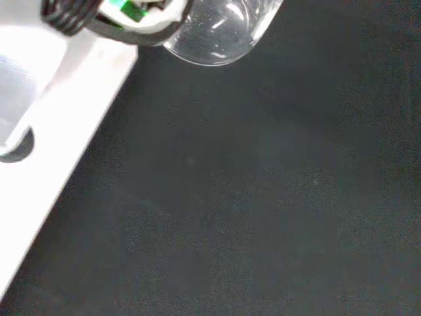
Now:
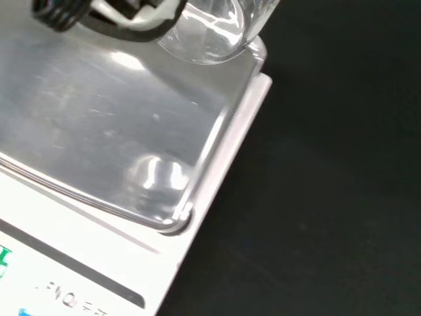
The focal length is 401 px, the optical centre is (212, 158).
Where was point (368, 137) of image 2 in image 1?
[257, 72]
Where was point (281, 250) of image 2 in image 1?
[166, 184]
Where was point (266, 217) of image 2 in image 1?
[151, 155]
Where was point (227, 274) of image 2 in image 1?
[109, 211]
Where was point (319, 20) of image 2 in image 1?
out of view
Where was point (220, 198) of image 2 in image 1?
[101, 141]
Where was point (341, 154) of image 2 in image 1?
[228, 90]
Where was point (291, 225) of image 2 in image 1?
[177, 160]
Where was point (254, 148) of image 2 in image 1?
[138, 91]
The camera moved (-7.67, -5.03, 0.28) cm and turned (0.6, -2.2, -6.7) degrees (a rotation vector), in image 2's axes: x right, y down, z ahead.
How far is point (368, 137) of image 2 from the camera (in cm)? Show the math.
In image 1: (257, 72)
Lens distortion: small
Corrected for the turn = (257, 72) rotated by (-0.6, 2.2, 6.7) degrees = (282, 83)
Parallax in x = 282 - 368 = -86 px
Pixels from centre = 282 - 212 = 70 px
Depth = (focal length * move right - pixels from centre * move ahead) / parallax = (401 * (-7.67) - 70 * 0.28) / (-86) = (-3075.67 - 19.6) / (-86) = -3095.27 / (-86) = 36.0 cm
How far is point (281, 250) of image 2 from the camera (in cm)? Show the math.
In image 1: (166, 184)
Lens distortion: small
Corrected for the turn = (166, 184) rotated by (-0.6, 2.2, 6.7) degrees = (179, 183)
Parallax in x = 179 - 281 = -102 px
Pixels from centre = 179 - 212 = -33 px
Depth = (focal length * move right - pixels from centre * move ahead) / parallax = (401 * (-7.67) - (-33) * 0.28) / (-102) = (-3075.67 - (-9.24)) / (-102) = -3066.43 / (-102) = 30.1 cm
